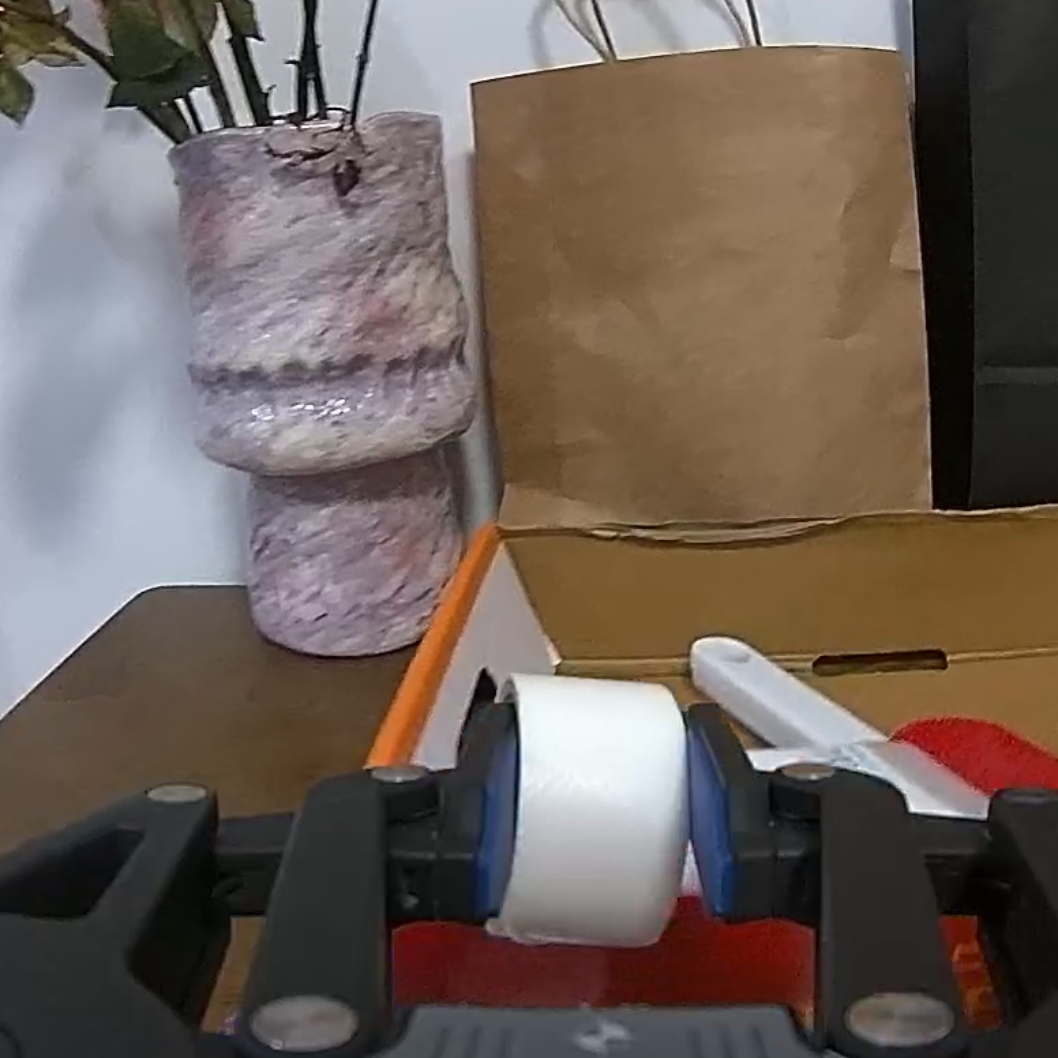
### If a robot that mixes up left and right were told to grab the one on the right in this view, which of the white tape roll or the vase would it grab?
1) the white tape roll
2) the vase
2

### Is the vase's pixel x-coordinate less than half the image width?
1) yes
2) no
1

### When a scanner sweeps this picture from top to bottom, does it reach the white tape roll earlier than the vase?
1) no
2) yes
1

